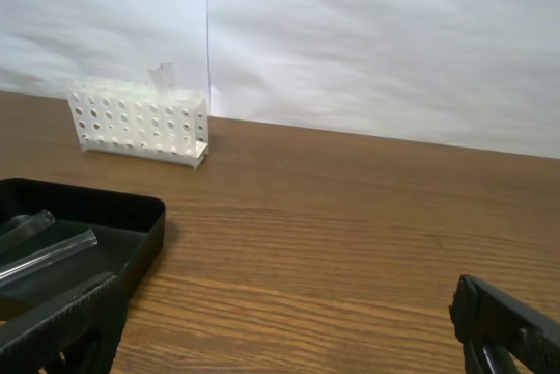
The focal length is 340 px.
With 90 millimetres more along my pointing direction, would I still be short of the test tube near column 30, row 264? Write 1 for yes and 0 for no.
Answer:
1
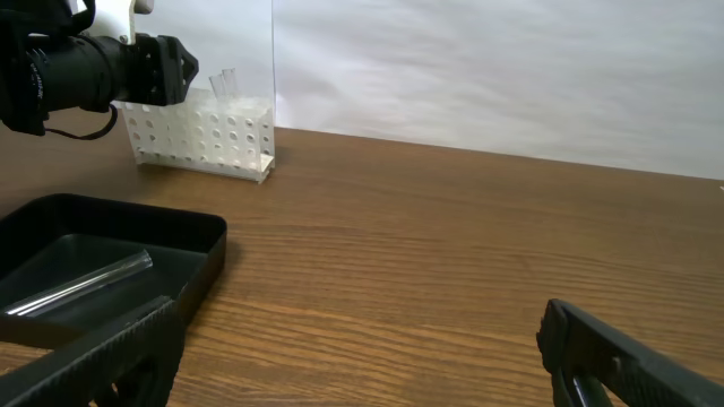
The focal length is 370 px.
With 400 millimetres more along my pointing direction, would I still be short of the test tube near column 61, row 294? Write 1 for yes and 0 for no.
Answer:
0
